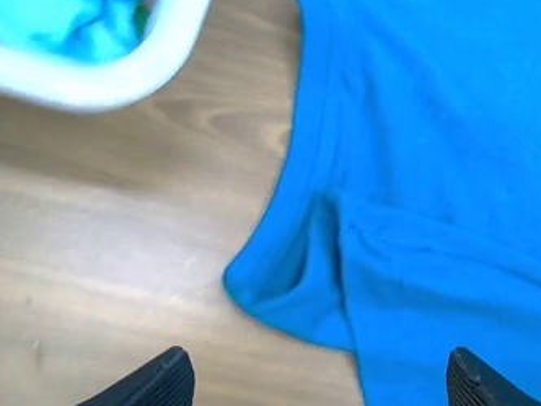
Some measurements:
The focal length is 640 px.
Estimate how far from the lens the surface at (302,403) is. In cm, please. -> 30.9
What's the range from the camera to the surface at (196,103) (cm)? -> 33.1
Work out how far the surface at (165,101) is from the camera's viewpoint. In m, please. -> 0.329
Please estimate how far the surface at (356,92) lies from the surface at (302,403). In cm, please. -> 16.3
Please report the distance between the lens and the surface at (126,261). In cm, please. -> 31.2
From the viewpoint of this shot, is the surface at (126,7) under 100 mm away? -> Nope
